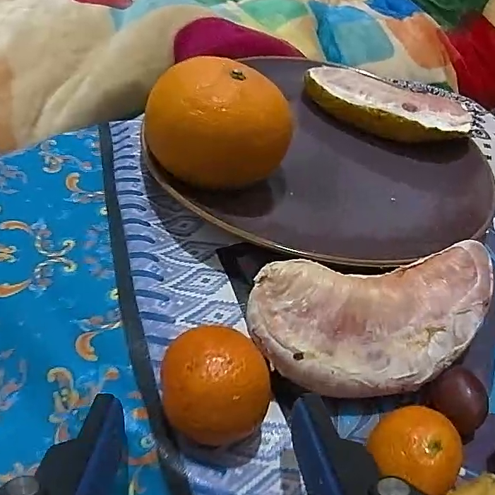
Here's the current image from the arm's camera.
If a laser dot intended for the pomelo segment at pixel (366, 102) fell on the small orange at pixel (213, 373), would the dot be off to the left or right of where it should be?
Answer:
Left.
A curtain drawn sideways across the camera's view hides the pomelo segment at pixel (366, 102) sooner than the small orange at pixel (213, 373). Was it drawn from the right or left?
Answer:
Right.
